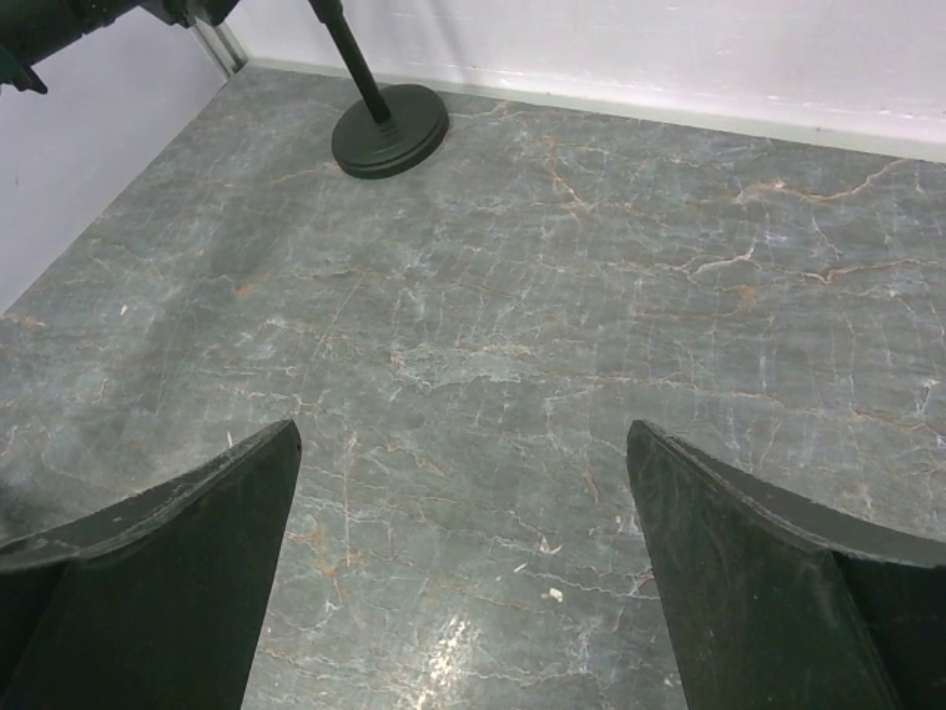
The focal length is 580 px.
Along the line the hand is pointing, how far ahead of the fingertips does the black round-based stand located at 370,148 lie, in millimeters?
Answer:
Roughly 393 mm ahead of the tips.
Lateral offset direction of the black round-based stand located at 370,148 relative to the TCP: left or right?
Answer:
I'm going with left.
